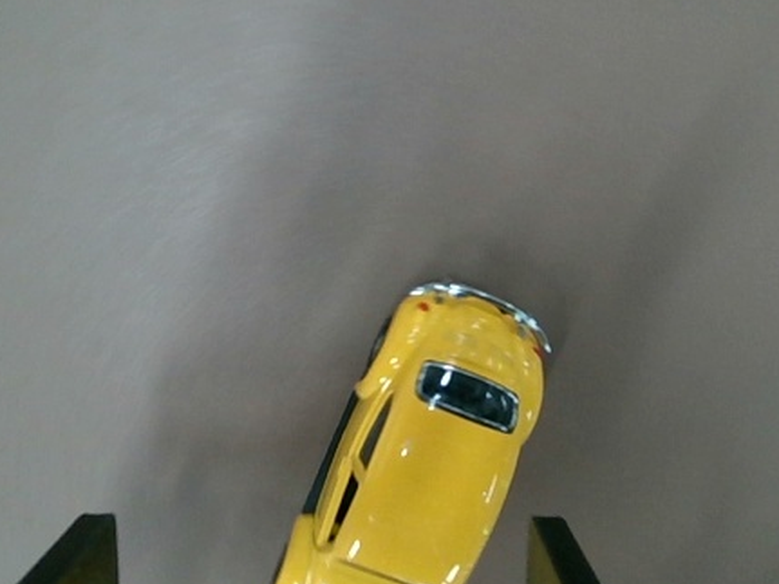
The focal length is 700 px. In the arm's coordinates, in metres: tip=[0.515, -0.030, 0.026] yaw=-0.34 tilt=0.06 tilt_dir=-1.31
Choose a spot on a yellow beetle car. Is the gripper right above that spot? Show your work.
Yellow beetle car: pixel (393, 527)
Going straight down, the gripper lands at: (326, 513)
Gap right in the image ≈ 0.016 m
Gap up in the image ≈ -0.001 m
Image right, in the arm's axes = (cos(yaw), sin(yaw)) = (cos(-0.34), sin(-0.34)) = (0.943, -0.333)
Image up, in the arm's axes = (-sin(yaw), cos(yaw)) = (0.333, 0.943)
Move = gap right × image right + gap up × image up = 0.016 × (0.943, -0.333) + (-0.001) × (0.333, 0.943) = (0.015, -0.006) m
Target = tip + move = (0.515, -0.030) + (0.015, -0.006) = (0.530, -0.036) m
Distance to move = √(0.015² + (-0.006)²) = 0.016 m
Lined up (within 0.02 m)? 0.016 < 0.02, so yes
